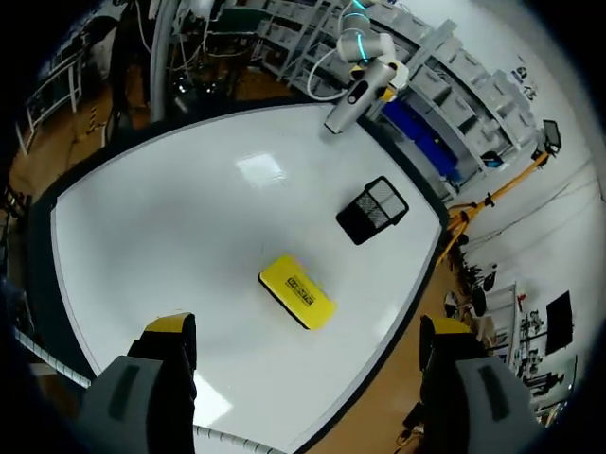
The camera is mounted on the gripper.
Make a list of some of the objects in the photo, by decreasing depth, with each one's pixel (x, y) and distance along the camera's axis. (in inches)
- black mesh pen holder: [380, 206]; 11.5 in
- yellow whiteboard eraser: [285, 279]; 10.2 in

